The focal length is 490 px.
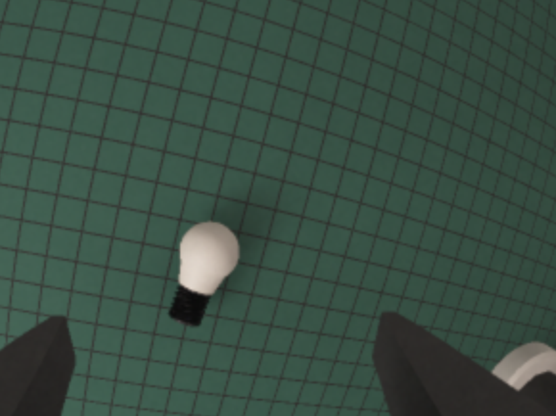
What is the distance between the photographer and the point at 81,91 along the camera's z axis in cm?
20.4

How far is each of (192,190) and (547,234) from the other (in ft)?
0.788

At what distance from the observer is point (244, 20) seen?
0.222 m

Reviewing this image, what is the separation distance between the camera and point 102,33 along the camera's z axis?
20.3 centimetres

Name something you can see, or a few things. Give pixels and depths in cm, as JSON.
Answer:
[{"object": "bulb", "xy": [202, 269], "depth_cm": 20.8}]

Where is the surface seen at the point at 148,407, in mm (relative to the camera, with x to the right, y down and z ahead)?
(-68, 105, 236)

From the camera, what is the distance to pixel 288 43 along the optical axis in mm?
230

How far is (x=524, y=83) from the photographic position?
0.278 meters

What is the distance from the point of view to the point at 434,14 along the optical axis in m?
0.252

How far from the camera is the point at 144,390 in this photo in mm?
234

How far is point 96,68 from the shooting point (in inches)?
8.06

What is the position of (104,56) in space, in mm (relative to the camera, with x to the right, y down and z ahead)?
(-76, -71, 205)
